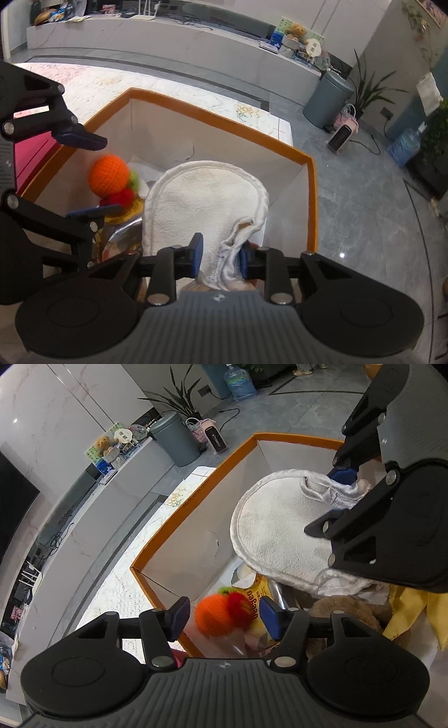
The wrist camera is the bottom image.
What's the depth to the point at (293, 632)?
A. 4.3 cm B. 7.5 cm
B. 7.5 cm
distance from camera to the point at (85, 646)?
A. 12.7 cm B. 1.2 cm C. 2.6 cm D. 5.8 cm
D. 5.8 cm
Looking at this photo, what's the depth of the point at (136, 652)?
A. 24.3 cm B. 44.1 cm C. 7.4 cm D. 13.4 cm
A. 24.3 cm
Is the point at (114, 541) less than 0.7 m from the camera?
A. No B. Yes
A. No
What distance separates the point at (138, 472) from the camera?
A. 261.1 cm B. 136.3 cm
B. 136.3 cm
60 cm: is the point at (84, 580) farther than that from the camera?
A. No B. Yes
B. Yes
